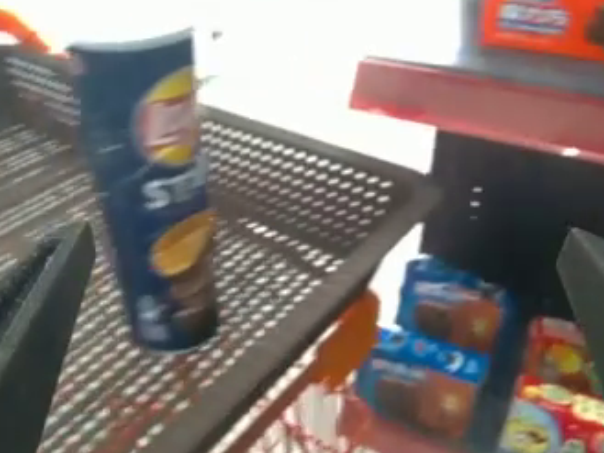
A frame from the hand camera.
Does the standing can near x=151, y=182 measure less than 2 cm from side to side?
No

Guess how far the standing can near x=151, y=182 is from the lens. Tell me briefly.
From the viewpoint of this photo, the standing can near x=151, y=182 is 29.5 cm away.

